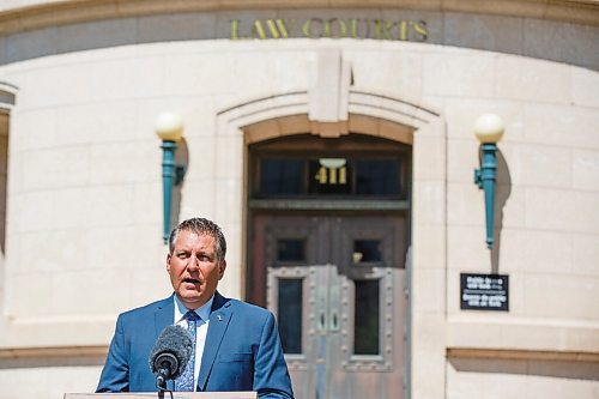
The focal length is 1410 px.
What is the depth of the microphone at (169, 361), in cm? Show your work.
Opposite edges: (189, 332), (159, 398)
Real size parallel to the image plane ~ 26.4 cm
Size in the image = sqrt((189 - 159)**2 + (398 - 332)**2) = 72 px
Distance = focal length * real size / size in the image = 1410 * 26.4 / 72 = 517.0 cm
